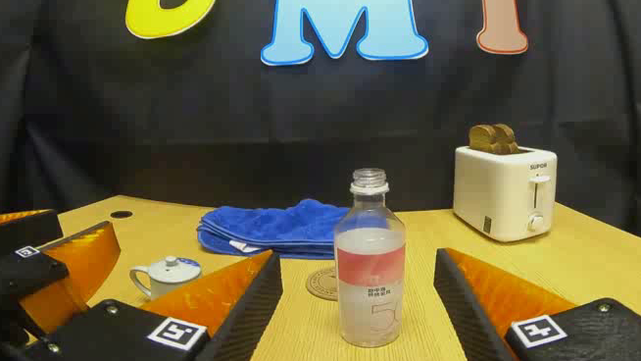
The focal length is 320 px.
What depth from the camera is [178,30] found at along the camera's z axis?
1.994 feet

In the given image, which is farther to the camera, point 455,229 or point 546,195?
point 455,229

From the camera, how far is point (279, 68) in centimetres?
62.2

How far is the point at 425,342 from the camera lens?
0.261 metres

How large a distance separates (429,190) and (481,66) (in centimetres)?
33.3

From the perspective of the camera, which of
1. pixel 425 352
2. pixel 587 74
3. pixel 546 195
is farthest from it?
pixel 587 74

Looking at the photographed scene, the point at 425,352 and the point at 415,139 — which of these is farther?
the point at 415,139

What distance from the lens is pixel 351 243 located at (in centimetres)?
23.4

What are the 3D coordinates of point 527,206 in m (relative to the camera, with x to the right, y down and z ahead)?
(0.317, 0.062, 0.418)

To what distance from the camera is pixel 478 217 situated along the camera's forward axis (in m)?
0.505

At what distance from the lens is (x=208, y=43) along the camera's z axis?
2.045 feet

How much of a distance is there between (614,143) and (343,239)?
0.708 metres

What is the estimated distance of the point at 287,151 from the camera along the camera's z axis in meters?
0.665

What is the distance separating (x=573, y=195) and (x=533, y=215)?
33.8 centimetres

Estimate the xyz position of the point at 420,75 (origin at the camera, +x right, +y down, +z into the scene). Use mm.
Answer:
(208, -244, 597)

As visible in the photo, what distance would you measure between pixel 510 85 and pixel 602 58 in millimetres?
293

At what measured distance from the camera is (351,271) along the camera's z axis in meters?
0.236

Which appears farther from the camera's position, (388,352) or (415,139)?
(415,139)

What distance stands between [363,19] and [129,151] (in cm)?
66.9

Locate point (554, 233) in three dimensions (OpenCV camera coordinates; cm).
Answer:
(39.9, 13.1, 44.1)

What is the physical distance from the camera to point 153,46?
627mm

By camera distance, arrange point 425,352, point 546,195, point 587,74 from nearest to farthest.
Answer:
point 425,352 → point 546,195 → point 587,74

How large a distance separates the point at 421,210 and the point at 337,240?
1.576ft
